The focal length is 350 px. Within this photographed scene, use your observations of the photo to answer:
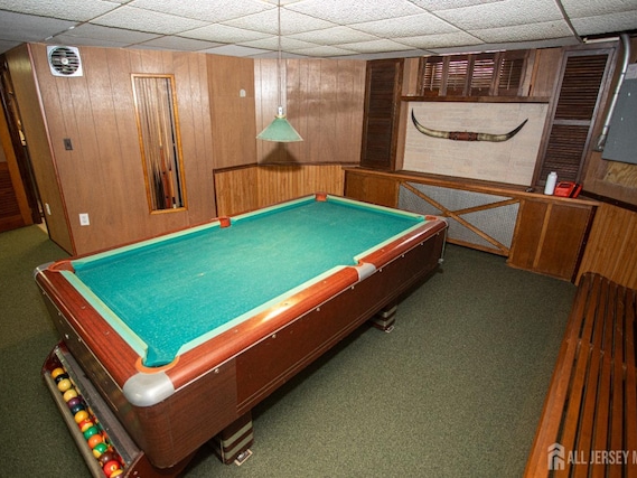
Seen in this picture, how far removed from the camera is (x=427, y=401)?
2152 millimetres

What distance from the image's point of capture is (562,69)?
3.46m

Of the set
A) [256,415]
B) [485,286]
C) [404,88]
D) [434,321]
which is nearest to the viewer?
[256,415]

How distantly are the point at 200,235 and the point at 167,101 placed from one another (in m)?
2.25

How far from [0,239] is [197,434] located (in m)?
4.71

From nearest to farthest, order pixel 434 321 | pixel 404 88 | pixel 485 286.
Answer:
pixel 434 321
pixel 485 286
pixel 404 88

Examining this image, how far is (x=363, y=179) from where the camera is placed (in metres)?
5.04

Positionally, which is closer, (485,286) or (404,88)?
(485,286)

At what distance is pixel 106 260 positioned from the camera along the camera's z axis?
2.17 meters

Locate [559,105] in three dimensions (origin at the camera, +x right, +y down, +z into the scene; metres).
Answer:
(2.37, -1.31, 3.56)

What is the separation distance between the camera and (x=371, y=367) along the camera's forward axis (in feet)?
7.91

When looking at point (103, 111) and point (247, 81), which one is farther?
point (247, 81)

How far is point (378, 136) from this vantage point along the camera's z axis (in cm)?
485

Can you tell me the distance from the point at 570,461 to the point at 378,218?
84.4 inches

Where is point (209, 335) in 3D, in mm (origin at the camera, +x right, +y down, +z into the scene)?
(-455, 403, 1466)

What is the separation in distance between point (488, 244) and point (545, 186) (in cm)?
85

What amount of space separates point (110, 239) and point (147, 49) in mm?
2116

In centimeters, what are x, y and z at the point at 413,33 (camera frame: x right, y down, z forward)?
(79, -172, 298)

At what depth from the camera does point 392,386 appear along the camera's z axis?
2.25 meters

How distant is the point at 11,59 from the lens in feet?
11.5

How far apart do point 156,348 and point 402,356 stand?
171cm

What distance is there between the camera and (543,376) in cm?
236

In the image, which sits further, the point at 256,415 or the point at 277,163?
the point at 277,163
